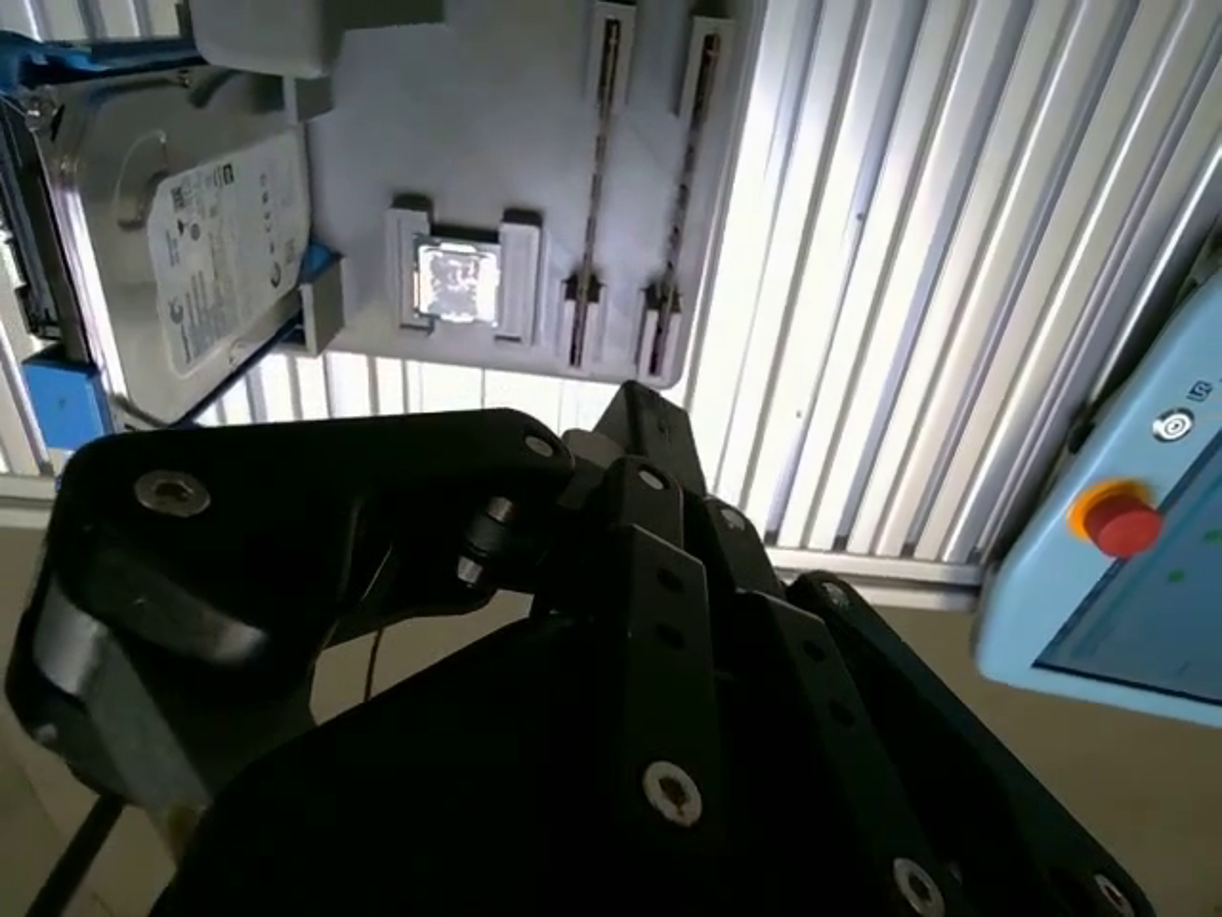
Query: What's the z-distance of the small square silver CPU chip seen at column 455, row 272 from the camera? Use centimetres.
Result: 32.3 centimetres, roughly.
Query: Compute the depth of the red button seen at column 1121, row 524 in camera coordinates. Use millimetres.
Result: 345 millimetres or so.
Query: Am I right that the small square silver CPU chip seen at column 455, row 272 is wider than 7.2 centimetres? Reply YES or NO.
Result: NO
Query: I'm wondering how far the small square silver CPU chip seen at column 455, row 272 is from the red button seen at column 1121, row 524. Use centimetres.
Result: About 32.2 centimetres.
